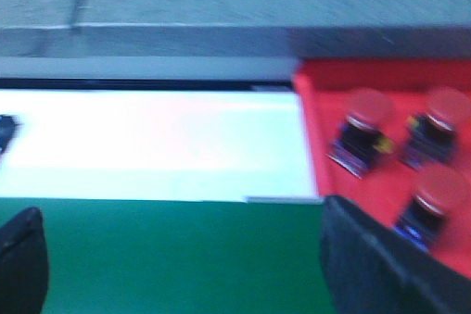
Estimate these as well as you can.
Question: How far left or right of the fingertips is the red plastic tray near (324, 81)? Round it.
Answer: 14 cm right.

Question: How far is the red plastic tray from me, looking through this camera? Round it.
Answer: Approximately 47 cm.

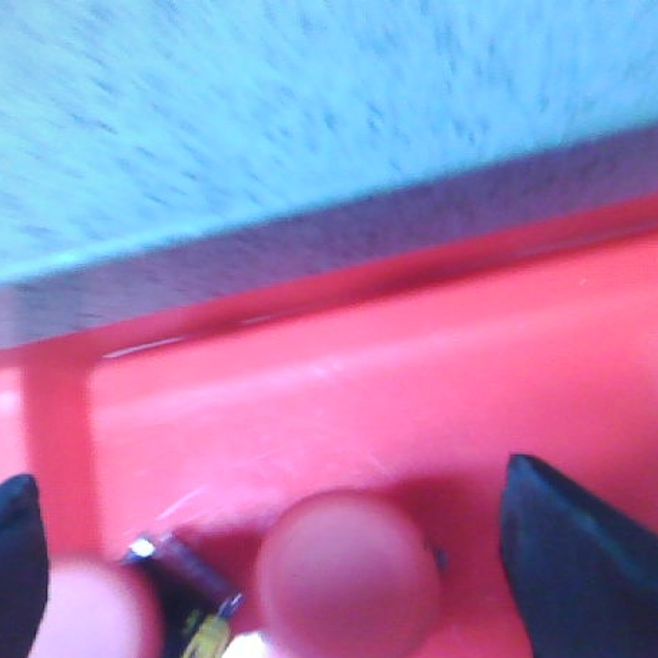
Question: How far left or right of the fingertips is the red plastic tray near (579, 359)? Round it.
Answer: 9 cm right.

Question: How far is the red plastic tray from me, looking through this camera? Round it.
Answer: Approximately 22 cm.

